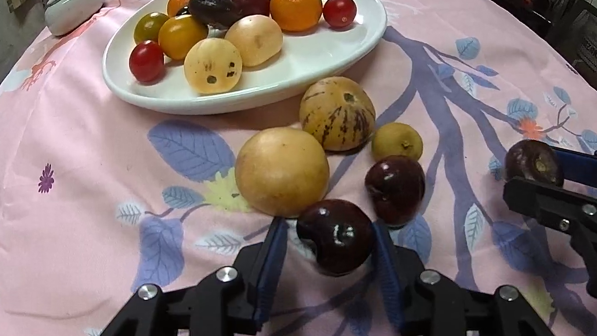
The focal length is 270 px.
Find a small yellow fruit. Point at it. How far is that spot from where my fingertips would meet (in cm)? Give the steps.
Where the fingertips would meet: at (325, 226), depth ≈ 13.1 cm
Small yellow fruit: at (396, 141), depth ≈ 13.6 cm
Ahead = object depth - fingertip depth = 13.6 - 13.1 = 0.5 cm
Right of the fingertips ≈ 3.7 cm
Down from the fingertips ≈ -4.2 cm
Total distance = √(ahead² + right² + down²) = √(0.5² + 3.7² + (-4.2)²) = 5.6 cm
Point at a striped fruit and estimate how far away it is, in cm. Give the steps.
Pixel: (337, 119)
Edges: (308, 87), (367, 140)
Size in pixels = √((367 - 308)² + (140 - 87)²) = 79 px
True size ≈ 4.3 cm
Depth = focal length × true size / size in pixels = 270 × 4.3 / 79 = 14.7 cm
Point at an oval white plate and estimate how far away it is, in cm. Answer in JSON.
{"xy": [238, 106], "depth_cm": 14.7}
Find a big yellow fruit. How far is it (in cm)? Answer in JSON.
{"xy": [282, 171], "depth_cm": 11.2}
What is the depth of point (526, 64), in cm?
23.2
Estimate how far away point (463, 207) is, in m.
0.137
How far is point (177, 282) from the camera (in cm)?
10.4
